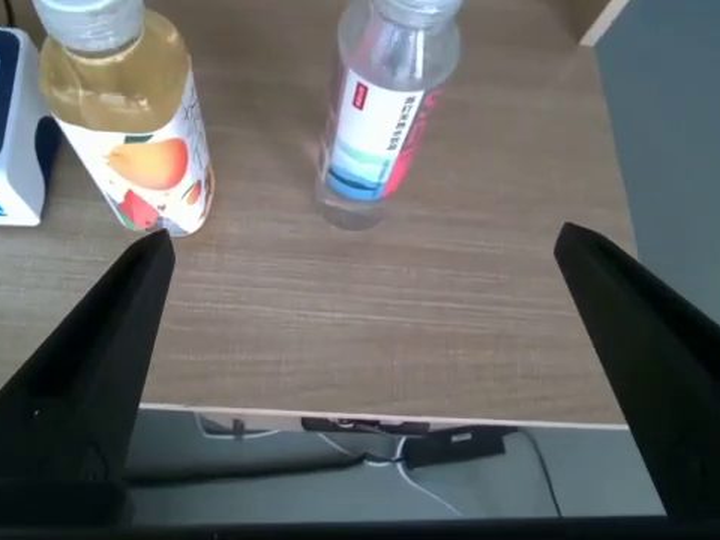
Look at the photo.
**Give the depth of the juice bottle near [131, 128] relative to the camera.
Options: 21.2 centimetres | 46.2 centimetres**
21.2 centimetres

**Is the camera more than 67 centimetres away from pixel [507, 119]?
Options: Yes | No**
No

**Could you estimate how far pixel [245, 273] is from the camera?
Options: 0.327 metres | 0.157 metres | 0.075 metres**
0.327 metres

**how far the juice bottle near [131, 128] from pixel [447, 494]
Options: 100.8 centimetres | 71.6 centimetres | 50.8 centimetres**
100.8 centimetres

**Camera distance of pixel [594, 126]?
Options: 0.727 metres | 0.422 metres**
0.422 metres

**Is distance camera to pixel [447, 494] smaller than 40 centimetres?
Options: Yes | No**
No

